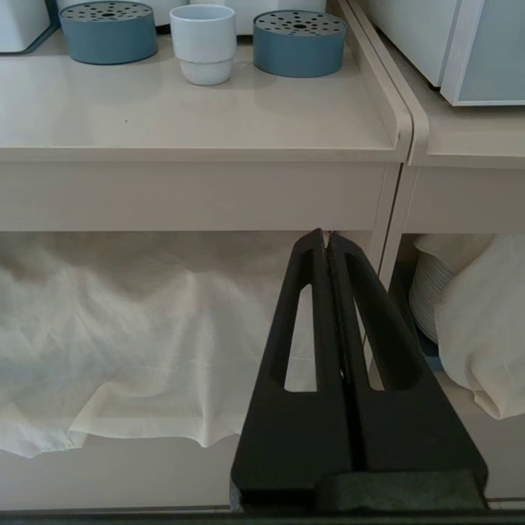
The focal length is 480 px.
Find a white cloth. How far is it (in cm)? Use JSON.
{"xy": [84, 332], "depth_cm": 74.3}
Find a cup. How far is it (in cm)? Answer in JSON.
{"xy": [208, 26], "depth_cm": 51.0}
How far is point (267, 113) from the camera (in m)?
0.505
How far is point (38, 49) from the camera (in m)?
0.638
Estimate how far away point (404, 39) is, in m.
0.611
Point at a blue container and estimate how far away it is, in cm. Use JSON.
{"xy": [111, 35], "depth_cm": 58.3}
